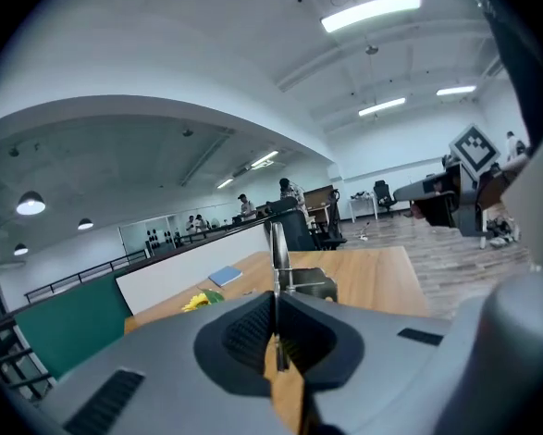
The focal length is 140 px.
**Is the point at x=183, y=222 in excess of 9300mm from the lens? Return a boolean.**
False

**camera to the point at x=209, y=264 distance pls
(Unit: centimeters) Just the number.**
82.1

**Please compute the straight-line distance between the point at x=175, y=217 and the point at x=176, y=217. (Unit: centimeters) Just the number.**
3.6

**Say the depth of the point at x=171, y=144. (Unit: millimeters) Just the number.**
3056

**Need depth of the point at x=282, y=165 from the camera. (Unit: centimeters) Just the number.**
550.7

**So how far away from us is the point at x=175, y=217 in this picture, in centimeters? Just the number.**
473.9

